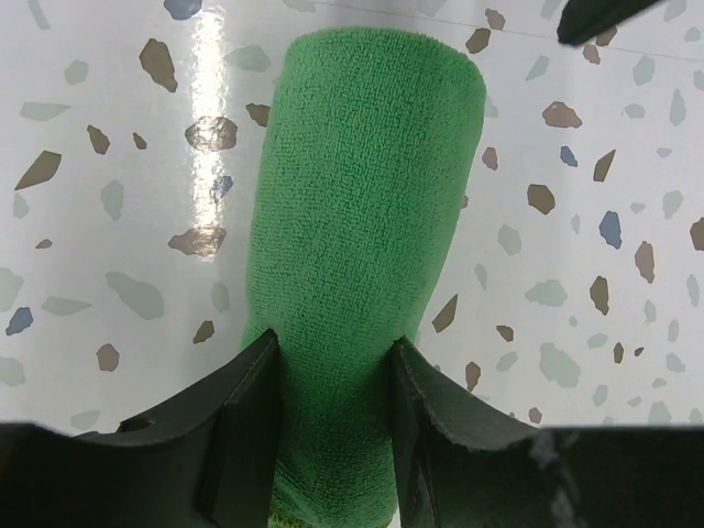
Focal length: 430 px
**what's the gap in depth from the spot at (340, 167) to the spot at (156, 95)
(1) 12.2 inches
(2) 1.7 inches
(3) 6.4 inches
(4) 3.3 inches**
2

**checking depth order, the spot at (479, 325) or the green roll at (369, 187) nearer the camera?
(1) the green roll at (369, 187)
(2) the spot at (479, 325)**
1

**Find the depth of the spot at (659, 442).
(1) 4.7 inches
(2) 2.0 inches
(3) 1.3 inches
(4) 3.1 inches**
3

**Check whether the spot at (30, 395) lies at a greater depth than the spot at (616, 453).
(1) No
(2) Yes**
2

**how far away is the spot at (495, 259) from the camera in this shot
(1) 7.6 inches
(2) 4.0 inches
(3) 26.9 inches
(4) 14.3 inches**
1

